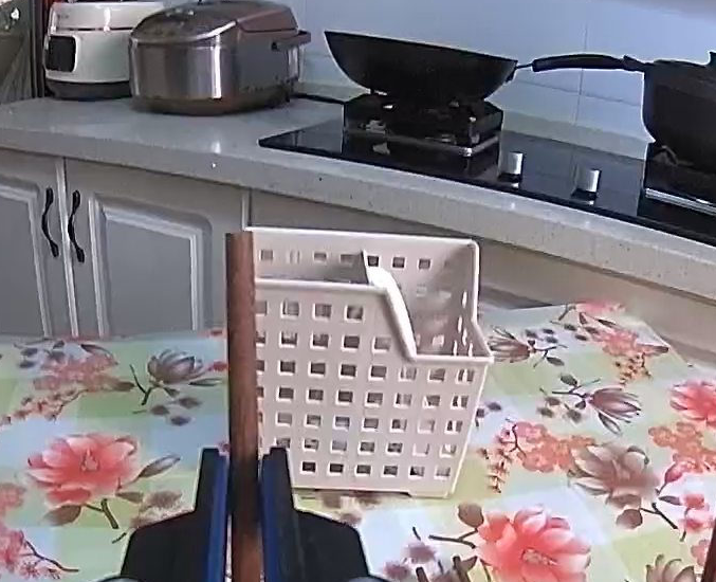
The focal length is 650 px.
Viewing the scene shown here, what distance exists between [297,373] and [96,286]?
2.756ft

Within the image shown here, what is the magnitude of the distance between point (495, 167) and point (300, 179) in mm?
271

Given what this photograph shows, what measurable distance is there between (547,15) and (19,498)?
1188 millimetres

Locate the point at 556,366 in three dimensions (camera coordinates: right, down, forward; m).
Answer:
(0.186, 0.068, 0.586)

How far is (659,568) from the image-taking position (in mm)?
360

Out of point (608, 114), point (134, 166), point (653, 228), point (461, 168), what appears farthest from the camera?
point (608, 114)

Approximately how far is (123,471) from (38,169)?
834mm

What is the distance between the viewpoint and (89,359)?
1.693ft

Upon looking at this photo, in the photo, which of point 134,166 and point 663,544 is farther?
point 134,166

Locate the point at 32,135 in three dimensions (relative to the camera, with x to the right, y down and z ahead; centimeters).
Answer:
(-55.4, -27.5, 100.8)

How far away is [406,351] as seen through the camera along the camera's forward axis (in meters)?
0.36

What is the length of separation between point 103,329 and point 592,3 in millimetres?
1105

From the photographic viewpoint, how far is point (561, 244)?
694 mm

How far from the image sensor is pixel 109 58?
1246mm

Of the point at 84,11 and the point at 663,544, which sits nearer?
the point at 663,544

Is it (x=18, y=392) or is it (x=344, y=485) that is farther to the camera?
(x=18, y=392)

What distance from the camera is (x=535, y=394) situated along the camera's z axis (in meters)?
0.54

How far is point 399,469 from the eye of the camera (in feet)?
1.30

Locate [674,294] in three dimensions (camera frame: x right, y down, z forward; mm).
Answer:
(353, 2, 666)

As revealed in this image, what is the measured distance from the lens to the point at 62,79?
1.27 metres

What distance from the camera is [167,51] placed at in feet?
3.53

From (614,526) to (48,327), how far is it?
1.12 meters

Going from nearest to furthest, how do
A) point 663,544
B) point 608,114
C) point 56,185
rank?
point 663,544, point 56,185, point 608,114
